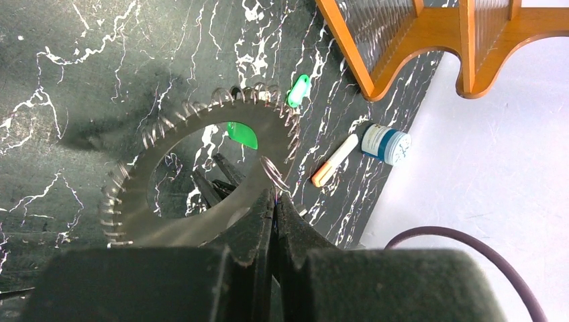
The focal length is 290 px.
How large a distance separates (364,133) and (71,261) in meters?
0.559

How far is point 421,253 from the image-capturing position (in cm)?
3.4

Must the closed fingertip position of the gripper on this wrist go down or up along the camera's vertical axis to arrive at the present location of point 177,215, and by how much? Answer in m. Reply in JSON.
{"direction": "down", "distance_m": 0.042}

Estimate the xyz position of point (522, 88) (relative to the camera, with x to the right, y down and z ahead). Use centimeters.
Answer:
(51.4, -15.8, 60.6)

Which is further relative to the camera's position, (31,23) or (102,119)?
(102,119)

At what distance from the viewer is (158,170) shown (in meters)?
0.299

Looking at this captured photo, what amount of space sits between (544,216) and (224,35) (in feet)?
2.202

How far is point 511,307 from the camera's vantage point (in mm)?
568

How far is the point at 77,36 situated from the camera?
21.5cm

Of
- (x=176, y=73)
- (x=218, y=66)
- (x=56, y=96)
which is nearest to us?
(x=56, y=96)

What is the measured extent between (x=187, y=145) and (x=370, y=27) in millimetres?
332

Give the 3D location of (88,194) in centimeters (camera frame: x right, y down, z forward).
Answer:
(-17.3, 2.8, 26.1)

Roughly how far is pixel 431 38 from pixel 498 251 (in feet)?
1.503

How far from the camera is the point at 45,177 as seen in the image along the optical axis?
0.234 metres

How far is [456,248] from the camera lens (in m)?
0.638

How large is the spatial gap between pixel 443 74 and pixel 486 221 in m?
0.354

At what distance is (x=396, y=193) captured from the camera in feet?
2.436

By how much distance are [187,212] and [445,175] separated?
60.1 centimetres

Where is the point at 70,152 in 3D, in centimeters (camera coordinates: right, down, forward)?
(-17.5, -0.9, 24.0)

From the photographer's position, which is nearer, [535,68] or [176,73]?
[176,73]

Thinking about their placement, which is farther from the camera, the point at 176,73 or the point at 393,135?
the point at 393,135

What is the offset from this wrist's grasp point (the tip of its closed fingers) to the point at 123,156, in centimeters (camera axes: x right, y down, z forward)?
(-14.4, -2.4, 12.1)

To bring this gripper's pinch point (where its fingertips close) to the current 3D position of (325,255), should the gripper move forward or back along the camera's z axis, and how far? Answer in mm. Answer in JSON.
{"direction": "back", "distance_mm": 116}

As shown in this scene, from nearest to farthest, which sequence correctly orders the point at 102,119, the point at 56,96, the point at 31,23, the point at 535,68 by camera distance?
the point at 31,23 < the point at 56,96 < the point at 102,119 < the point at 535,68

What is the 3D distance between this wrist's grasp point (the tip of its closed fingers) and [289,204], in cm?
2.7

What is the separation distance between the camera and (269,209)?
0.384ft

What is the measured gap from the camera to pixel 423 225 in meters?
0.693
